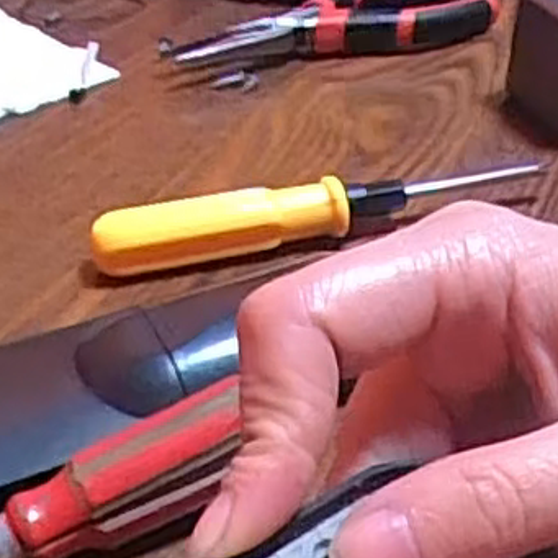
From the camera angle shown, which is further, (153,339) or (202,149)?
(202,149)

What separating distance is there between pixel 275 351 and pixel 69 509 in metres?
0.098

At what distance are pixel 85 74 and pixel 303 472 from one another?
320 millimetres

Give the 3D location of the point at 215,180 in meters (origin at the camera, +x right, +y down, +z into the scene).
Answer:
(-0.024, -0.037, 0.384)

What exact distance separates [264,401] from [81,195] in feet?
0.752

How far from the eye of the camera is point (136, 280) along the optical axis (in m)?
0.329

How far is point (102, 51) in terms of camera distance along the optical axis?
0.450m

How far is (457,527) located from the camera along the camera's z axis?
0.493 feet

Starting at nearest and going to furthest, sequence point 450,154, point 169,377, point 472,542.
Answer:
point 472,542 → point 169,377 → point 450,154

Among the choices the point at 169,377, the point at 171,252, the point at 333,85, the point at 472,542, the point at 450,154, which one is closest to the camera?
the point at 472,542

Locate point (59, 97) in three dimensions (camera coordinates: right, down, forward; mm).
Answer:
(-89, -74, 424)

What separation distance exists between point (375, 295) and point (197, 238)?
174 mm

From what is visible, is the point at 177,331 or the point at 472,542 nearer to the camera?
the point at 472,542

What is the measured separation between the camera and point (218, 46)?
437mm

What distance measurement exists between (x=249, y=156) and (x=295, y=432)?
0.833ft

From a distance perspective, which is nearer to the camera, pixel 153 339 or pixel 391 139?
pixel 153 339

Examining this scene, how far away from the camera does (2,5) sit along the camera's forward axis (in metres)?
0.492

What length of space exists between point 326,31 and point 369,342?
1.056 feet

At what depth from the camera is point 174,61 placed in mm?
434

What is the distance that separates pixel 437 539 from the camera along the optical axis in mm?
151

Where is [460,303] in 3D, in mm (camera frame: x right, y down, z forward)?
(29, 4, 163)

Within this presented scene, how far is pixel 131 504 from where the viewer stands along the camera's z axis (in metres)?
0.234

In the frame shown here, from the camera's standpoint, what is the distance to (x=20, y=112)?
0.412 m
